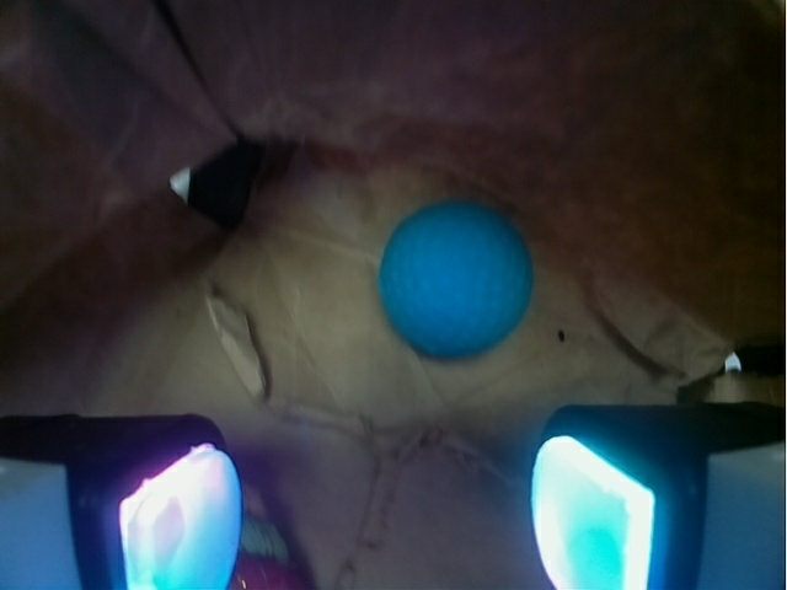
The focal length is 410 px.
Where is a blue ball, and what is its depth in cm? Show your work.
Pixel: (458, 267)
Edge pixels: (421, 211), (490, 347)
Apparent size = √((490 − 421)² + (347 − 211)²) = 153 px
True size ≈ 3.9 cm
Depth = focal length × true size / apparent size = 410 × 3.9 / 153 = 10.5 cm
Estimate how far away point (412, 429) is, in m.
0.111
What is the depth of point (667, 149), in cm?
7.9
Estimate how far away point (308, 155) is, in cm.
11.6
